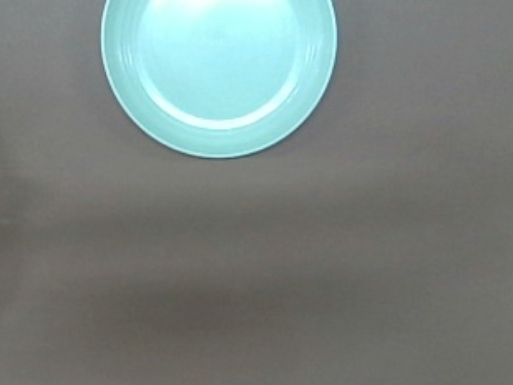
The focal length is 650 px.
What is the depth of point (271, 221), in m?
0.587
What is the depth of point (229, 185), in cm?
58.3
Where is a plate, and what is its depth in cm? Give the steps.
Pixel: (221, 22)
Opposite edges: (102, 38), (336, 38)
Size in the image = 336 - 102 = 234 px
Real size ≈ 19.7 cm
Distance from the camera = focal length * real size / size in the image = 650 * 19.7 / 234 = 54.7 cm
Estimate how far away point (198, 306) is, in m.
0.605
